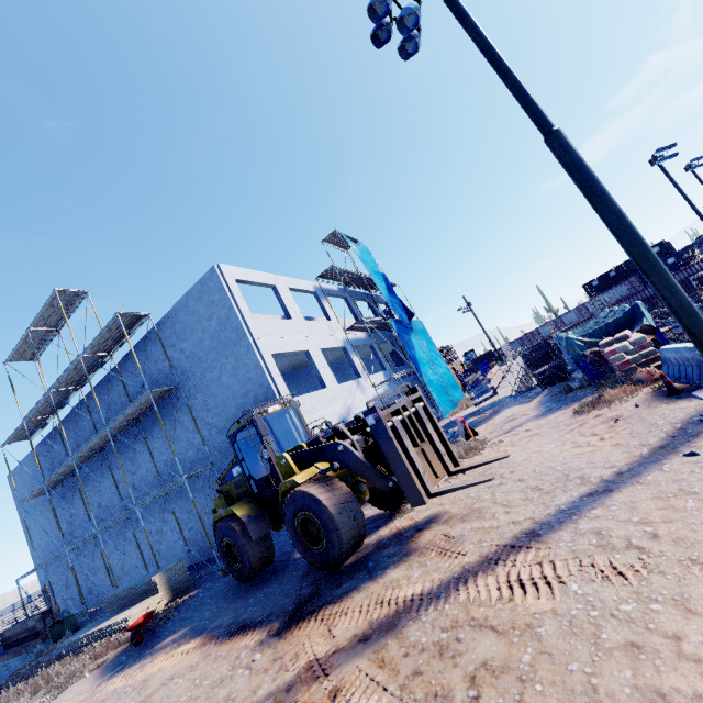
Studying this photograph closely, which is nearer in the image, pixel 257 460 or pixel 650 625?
pixel 650 625

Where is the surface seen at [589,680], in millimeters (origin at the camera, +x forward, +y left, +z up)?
(2768, -1872, -2590)

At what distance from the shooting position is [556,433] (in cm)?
938

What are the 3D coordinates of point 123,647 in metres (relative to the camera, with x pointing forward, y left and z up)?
(10.38, 6.73, -8.74)

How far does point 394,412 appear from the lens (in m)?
7.75

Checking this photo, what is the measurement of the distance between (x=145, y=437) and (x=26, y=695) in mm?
9727

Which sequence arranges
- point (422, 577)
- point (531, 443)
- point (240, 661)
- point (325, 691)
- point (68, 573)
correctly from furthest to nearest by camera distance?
point (68, 573) → point (531, 443) → point (240, 661) → point (422, 577) → point (325, 691)

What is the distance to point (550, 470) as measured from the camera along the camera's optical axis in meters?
7.29

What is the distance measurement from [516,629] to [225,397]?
14.5 m

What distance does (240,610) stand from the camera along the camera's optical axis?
336 inches

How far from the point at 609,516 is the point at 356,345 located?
18.9 metres

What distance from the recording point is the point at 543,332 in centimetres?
6219

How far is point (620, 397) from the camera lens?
850 centimetres

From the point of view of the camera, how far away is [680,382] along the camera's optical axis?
7.86 meters

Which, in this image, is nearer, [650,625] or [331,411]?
[650,625]

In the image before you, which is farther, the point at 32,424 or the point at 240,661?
the point at 32,424

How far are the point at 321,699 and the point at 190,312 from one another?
51.7ft

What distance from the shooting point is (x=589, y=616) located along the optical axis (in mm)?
3359

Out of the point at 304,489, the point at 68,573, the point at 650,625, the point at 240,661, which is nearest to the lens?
the point at 650,625

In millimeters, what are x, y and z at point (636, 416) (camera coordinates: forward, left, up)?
(7320, -5936, -1361)

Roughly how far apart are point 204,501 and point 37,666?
805cm

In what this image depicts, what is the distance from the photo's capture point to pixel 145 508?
60.4 feet

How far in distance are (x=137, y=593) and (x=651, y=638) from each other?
645 inches
